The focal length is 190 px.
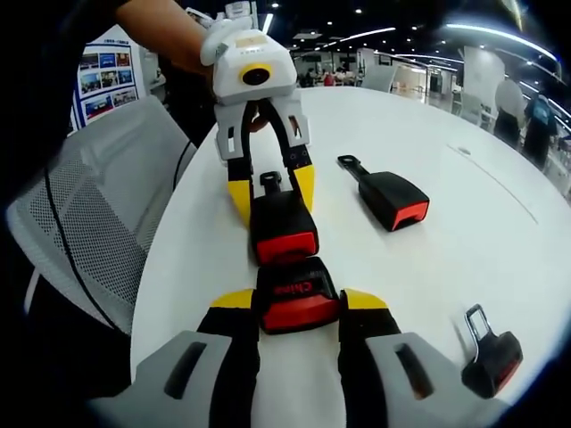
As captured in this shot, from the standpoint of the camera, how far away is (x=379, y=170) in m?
0.256

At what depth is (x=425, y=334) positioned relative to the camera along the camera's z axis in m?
0.086

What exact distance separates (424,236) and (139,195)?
45.0cm

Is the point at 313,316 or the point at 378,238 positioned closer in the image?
the point at 313,316

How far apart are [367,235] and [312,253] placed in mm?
61

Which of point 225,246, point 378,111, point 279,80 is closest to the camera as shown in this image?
point 279,80

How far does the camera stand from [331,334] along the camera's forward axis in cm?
10.5

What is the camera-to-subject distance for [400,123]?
0.452 m

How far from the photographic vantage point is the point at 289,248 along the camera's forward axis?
0.457 feet

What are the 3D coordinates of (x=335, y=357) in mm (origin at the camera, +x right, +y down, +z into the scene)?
(29, 95, 92)

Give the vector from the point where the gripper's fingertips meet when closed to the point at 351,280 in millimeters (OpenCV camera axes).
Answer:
(43, -7, 10)

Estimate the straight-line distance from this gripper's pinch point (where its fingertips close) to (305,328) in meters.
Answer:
0.027

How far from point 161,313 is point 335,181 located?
250mm

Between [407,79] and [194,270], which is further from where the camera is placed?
[407,79]

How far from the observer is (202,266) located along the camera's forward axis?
0.523ft

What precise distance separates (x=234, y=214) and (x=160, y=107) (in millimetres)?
353

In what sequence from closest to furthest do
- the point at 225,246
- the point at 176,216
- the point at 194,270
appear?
the point at 194,270
the point at 225,246
the point at 176,216

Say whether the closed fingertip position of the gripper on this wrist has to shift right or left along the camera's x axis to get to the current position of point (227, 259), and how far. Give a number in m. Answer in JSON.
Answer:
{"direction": "left", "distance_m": 0.063}

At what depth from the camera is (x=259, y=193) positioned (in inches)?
9.46

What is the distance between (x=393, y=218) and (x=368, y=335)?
4.69 inches

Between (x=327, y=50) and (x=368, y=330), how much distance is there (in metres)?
7.021

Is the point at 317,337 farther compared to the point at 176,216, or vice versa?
the point at 176,216

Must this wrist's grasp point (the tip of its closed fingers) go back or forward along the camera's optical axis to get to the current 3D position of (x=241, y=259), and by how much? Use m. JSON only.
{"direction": "forward", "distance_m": 0.037}

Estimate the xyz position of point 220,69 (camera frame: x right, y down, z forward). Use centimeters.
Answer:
(-5.8, -11.6, 11.5)

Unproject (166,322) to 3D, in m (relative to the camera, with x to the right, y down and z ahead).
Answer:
(-0.107, 0.096, 0.113)

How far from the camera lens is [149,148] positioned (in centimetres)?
29.6

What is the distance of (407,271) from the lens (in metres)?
0.131
